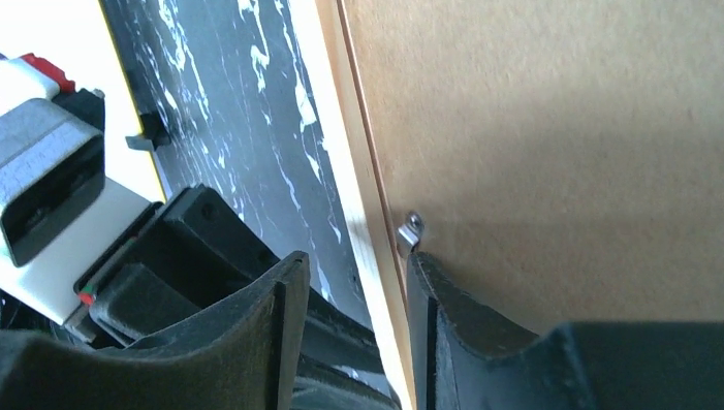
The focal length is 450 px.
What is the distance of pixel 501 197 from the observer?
113 mm

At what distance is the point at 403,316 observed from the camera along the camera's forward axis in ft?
0.579

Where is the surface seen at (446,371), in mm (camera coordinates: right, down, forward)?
(14, 27, 72)

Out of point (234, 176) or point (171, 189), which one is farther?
point (171, 189)

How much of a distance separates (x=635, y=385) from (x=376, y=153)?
0.400 ft

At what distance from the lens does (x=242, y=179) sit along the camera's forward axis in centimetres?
31.4

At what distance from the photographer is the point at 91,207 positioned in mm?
180

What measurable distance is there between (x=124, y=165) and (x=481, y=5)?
46.0 centimetres

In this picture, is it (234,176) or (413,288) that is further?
(234,176)

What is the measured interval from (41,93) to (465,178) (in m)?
0.141

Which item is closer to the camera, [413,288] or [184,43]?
[413,288]

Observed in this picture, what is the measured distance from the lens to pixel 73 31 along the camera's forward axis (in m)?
0.396

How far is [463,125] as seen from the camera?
0.114 meters

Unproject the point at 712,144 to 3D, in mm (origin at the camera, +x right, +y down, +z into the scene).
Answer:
(58, -10, 72)

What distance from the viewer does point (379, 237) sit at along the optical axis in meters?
0.162

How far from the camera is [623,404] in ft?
0.097

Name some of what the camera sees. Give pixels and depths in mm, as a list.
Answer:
- small metal clip [411,229]: 149 mm

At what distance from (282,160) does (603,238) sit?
0.586 feet
